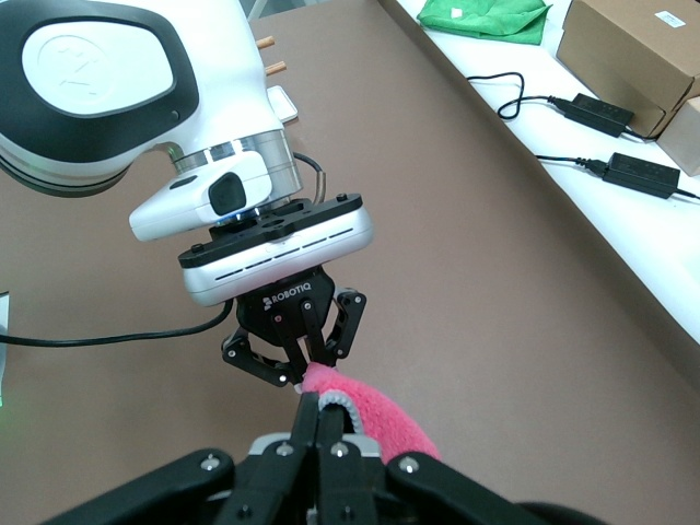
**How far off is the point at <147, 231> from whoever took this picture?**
26.0 centimeters.

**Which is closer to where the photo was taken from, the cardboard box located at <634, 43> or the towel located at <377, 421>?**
The towel.

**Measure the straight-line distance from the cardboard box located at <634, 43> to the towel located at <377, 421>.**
89.5 centimeters.

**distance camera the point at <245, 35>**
27.9 centimeters.

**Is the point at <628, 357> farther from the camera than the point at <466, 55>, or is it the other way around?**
The point at <466, 55>.

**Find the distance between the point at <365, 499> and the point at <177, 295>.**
65.2 centimeters.

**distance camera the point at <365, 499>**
9.1 centimeters.

